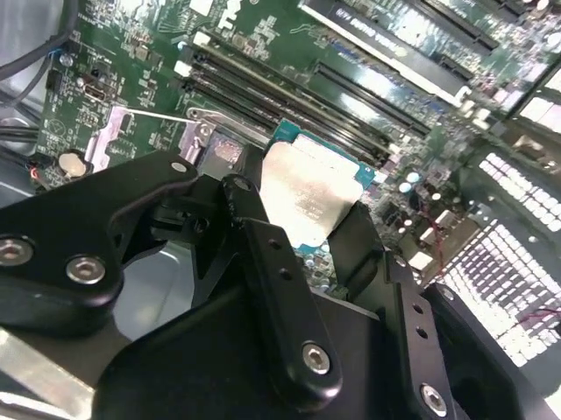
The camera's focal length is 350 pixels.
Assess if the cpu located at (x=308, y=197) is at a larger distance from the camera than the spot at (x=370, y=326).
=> Yes
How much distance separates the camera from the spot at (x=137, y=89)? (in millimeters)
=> I'd estimate 236 millimeters.
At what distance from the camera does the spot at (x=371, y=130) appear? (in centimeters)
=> About 24.3 centimeters.
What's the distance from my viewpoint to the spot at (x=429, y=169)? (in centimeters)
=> Maybe 25.8 centimeters.
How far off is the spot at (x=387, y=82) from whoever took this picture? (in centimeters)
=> About 22.8 centimeters from the camera.
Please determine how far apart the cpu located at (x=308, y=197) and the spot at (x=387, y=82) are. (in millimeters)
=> The distance is about 129 millimeters.
